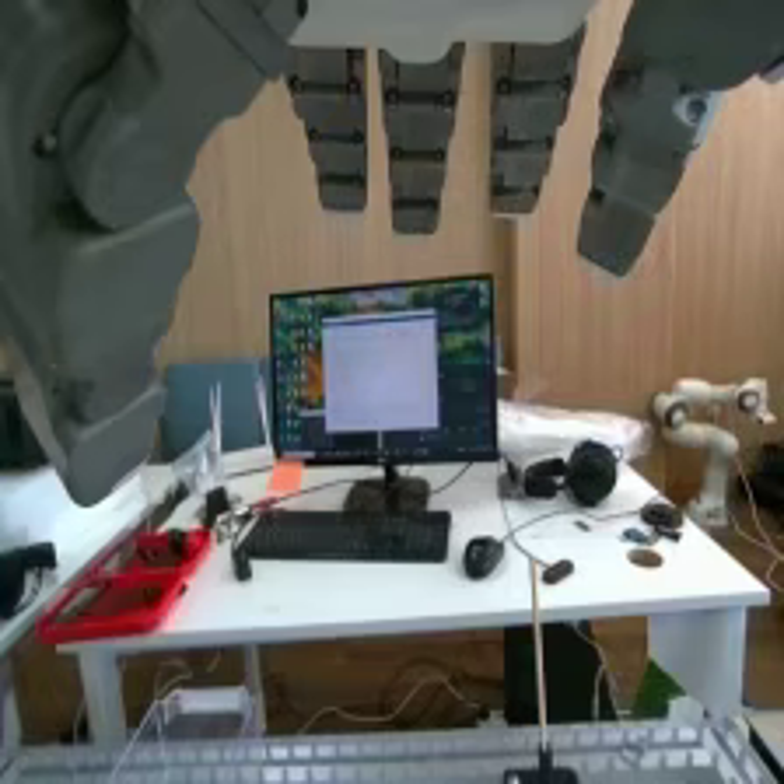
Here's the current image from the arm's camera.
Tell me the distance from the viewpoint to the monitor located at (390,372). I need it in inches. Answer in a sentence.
The monitor located at (390,372) appears at a camera distance of 45.2 in.

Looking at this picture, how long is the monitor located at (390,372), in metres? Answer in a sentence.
The longest measurement of the monitor located at (390,372) is around 0.539 m.

